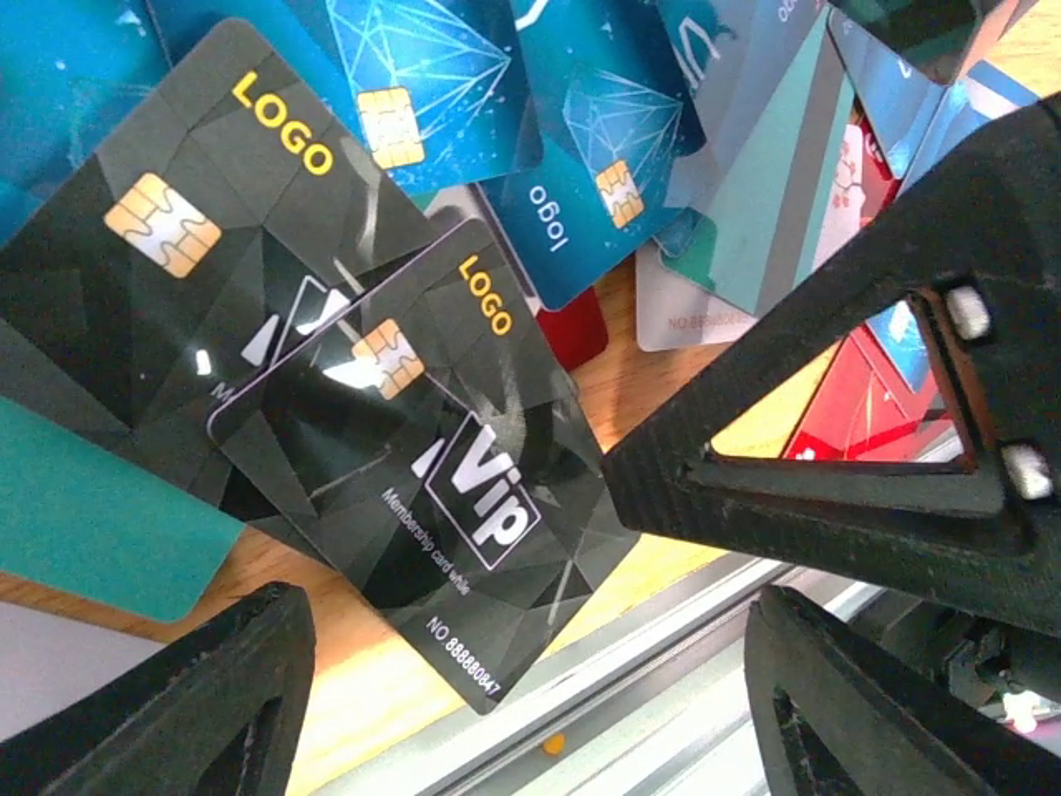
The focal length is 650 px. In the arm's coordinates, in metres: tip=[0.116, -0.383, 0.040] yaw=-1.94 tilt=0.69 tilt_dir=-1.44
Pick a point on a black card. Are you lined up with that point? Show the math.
Black card: at (421, 440)
Spot straight below the gripper: (440, 561)
Error right in the image ≈ -0.005 m
Error up in the image ≈ 0.023 m
Image right, in the arm's axes = (cos(yaw), sin(yaw)) = (cos(-1.94), sin(-1.94)) = (-0.361, -0.933)
Image up, in the arm's axes = (-sin(yaw), cos(yaw)) = (0.933, -0.361)
Move = error right × image right + error up × image up = -0.005 × (-0.361, -0.933) + 0.023 × (0.933, -0.361) = (0.023, -0.004) m
Target = tip + move = (0.116, -0.383) + (0.023, -0.004) = (0.139, -0.387) m
Length of the move = √(0.023² + (-0.004)²) = 0.023 m
Lined up (within 0.02 m)? 0.023 ≥ 0.02, so no
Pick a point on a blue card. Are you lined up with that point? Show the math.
Blue card: at (421, 75)
Spot straight below the gripper: (440, 561)
Error right in the image ≈ -0.004 m
Error up in the image ≈ 0.081 m
Image right, in the arm's axes = (cos(yaw), sin(yaw)) = (cos(-1.94), sin(-1.94)) = (-0.361, -0.933)
Image up, in the arm's axes = (-sin(yaw), cos(yaw)) = (0.933, -0.361)
Move = error right × image right + error up × image up = -0.004 × (-0.361, -0.933) + 0.081 × (0.933, -0.361) = (0.077, -0.026) m
Target = tip + move = (0.116, -0.383) + (0.077, -0.026) = (0.193, -0.409) m
Length of the move = √(0.077² + (-0.026)²) = 0.081 m
Lined up (within 0.02 m)? 0.081 ≥ 0.02, so no
